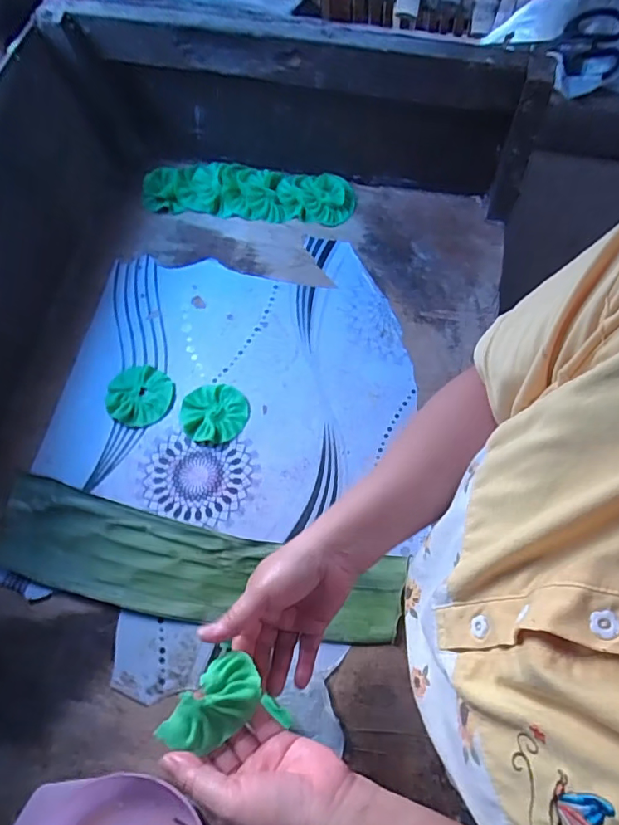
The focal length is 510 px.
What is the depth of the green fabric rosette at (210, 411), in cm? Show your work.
Endpoints: (179, 415), (250, 415)
Actual size ≈ 8.0 cm
Apparent size = 250 - 179 = 71 px
Depth = focal length × actual size / apparent size = 510 × 8.0 / 71 = 57.5 cm
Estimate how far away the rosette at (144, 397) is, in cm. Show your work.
Endpoints: (105, 397), (175, 397)
Actual size ≈ 8.0 cm
Apparent size = 175 - 105 = 70 px
Depth = focal length × actual size / apparent size = 510 × 8.0 / 70 = 58.3 cm
